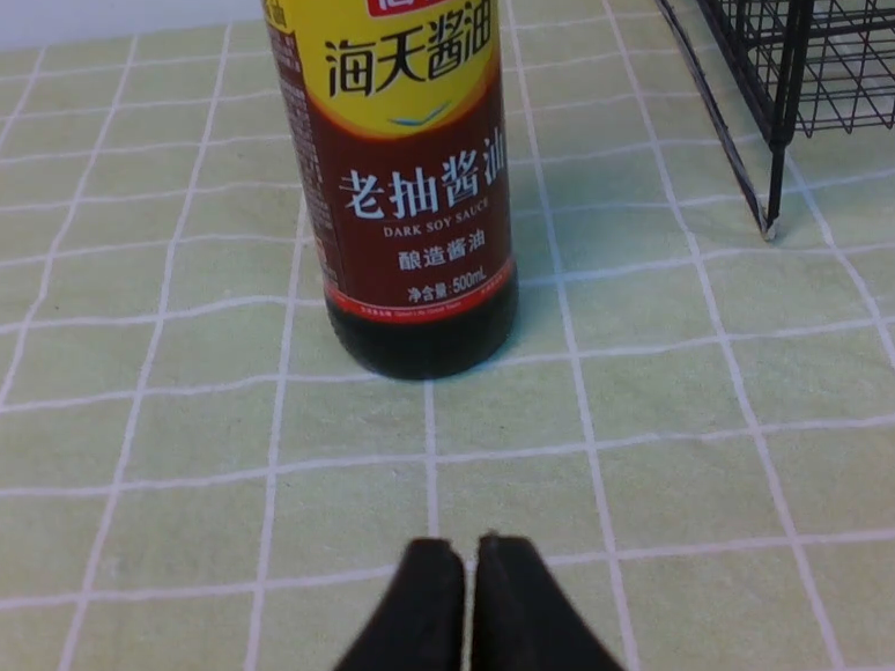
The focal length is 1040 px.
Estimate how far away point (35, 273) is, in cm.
40.8
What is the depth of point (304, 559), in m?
0.292
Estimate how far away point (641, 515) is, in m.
0.293
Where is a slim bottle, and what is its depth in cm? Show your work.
Location: (406, 157)
Opposite edges: (296, 154), (506, 140)
Size in the image = √((506 - 296)² + (154 - 140)²) = 210 px
True size ≈ 6.0 cm
Depth = focal length × true size / size in the image = 1040 × 6.0 / 210 = 29.7 cm
